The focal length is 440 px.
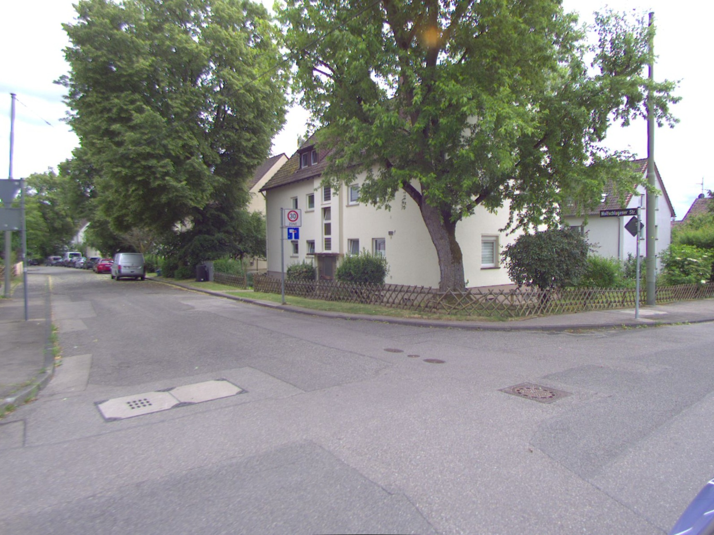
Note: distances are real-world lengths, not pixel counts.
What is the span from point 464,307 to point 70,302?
14294mm

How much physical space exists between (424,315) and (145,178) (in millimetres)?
19326

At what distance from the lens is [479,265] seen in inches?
753

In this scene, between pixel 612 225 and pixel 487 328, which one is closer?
pixel 487 328

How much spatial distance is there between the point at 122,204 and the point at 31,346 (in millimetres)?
24469

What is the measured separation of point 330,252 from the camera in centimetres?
2404

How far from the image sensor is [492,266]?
1968 centimetres

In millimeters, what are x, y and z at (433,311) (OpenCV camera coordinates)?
(2072, 1131, 11861)

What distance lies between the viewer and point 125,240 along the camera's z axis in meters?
49.2

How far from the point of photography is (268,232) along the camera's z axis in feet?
107

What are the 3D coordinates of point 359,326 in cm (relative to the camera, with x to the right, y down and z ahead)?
(7, 130, 1023)

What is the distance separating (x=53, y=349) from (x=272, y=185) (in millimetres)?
25266

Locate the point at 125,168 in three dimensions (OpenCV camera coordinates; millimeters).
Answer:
(-11841, -4899, 22916)

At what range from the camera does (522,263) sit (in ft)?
44.1

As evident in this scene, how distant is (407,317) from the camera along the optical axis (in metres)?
11.3

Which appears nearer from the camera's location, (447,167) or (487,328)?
(487,328)

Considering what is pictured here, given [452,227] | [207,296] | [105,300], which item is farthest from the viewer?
[207,296]

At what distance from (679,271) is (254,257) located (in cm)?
3193

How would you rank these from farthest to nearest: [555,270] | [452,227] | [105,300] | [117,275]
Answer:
[117,275], [105,300], [452,227], [555,270]

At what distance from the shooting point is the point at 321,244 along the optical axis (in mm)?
25855

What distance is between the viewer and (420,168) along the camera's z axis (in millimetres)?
12433

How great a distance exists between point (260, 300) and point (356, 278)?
11.9 feet

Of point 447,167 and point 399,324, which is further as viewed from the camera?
point 447,167
